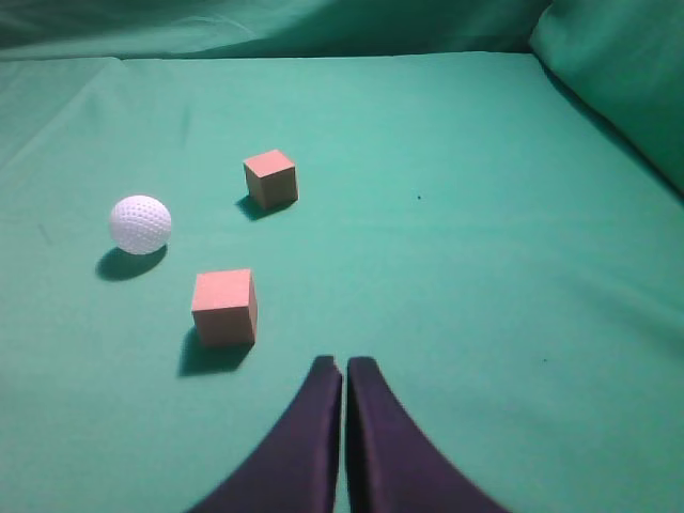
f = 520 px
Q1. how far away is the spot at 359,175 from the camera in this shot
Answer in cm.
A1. About 43.4 cm.

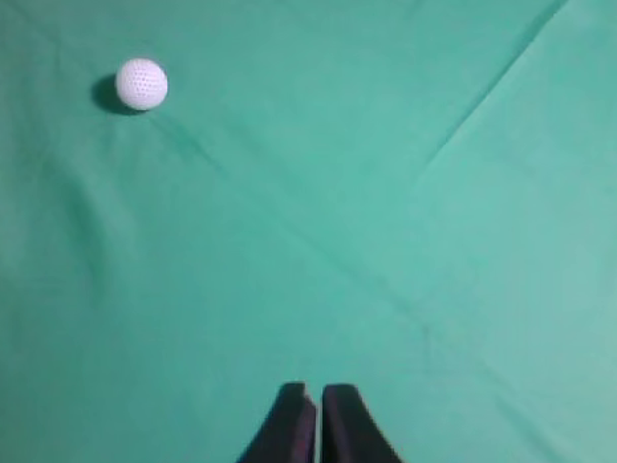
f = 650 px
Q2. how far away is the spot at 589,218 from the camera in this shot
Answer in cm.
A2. About 48.5 cm.

